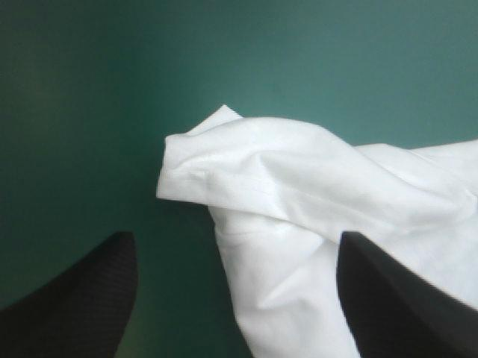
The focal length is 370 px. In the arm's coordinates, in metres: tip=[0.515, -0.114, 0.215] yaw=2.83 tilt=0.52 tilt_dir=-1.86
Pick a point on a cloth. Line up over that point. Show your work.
Cloth: at (282, 186)
Going straight down, the gripper lands at: (241, 238)
Gap right in the image: about 0.027 m
Gap up in the image: about 0.033 m
Image right, in the arm's axes = (cos(yaw), sin(yaw)) = (cos(2.83), sin(2.83)) = (-0.952, 0.307)
Image up, in the arm's axes = (-sin(yaw), cos(yaw)) = (-0.307, -0.952)
Move = gap right * image right + gap up * image up = 0.027 * (-0.952, 0.307) + 0.033 * (-0.307, -0.952) = (-0.036, -0.023) m
New position = tip + move = (0.515, -0.114) + (-0.036, -0.023) = (0.479, -0.137) m
Length of the move = sqrt((-0.036)^2 + (-0.023)^2) = 0.043 m
Lined up before moving (within 0.02 m)? 0.043 >= 0.02, so no
